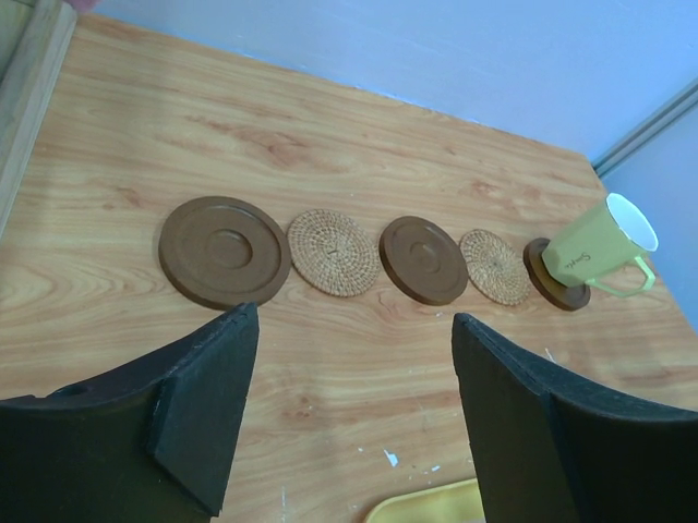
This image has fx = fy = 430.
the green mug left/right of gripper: Right.
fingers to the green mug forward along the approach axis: 25.7 cm.
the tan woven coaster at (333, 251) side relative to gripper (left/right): Left.
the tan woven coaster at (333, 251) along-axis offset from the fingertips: 19.7 cm.
